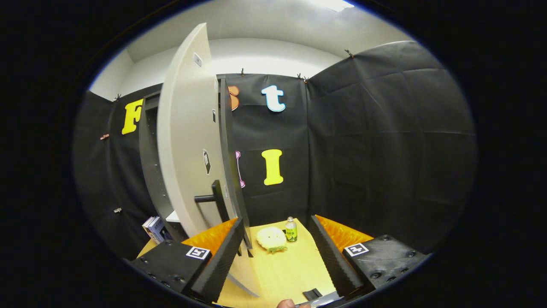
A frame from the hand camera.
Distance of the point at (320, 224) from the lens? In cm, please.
11.7 centimeters.
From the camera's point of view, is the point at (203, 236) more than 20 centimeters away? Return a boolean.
False
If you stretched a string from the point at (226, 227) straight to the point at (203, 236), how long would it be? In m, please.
0.031 meters.
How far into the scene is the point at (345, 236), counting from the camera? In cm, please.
8.7 centimeters.
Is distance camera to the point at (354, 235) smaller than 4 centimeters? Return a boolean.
False
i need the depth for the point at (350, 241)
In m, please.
0.078 meters.
